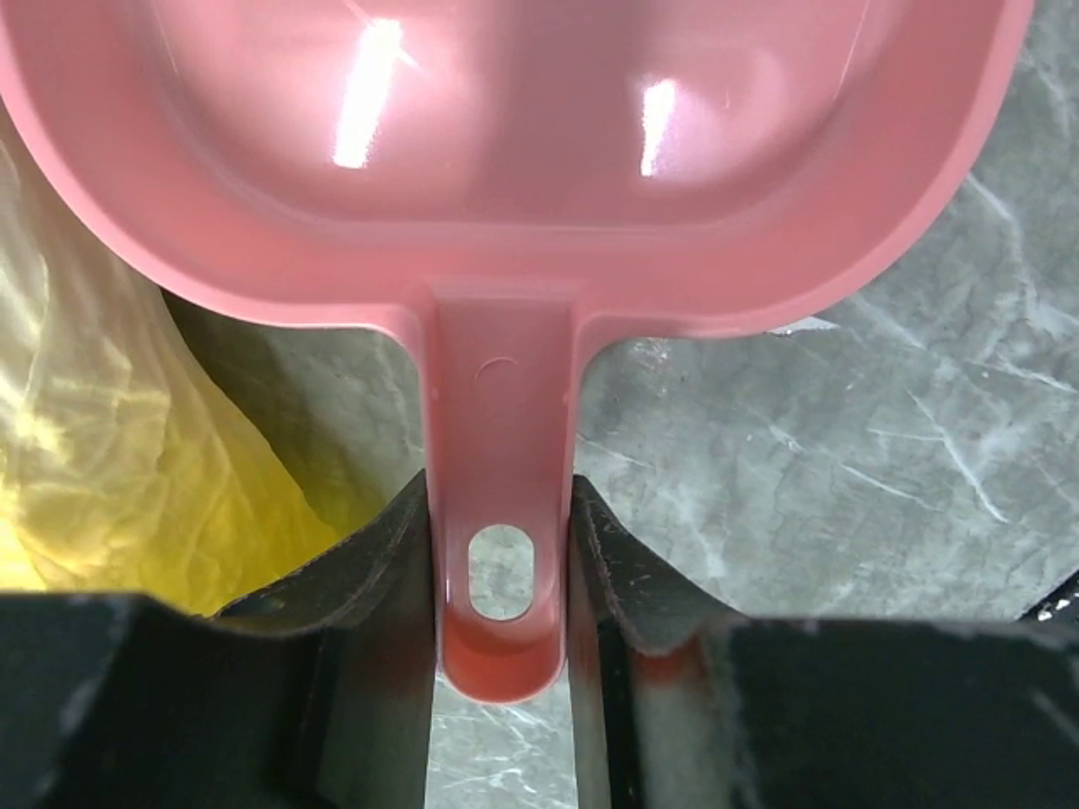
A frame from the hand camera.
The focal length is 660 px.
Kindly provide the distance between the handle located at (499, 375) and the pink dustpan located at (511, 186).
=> About 1.5 inches
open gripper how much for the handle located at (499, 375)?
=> About 1.0 inches
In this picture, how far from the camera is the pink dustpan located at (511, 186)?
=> About 4.9 inches
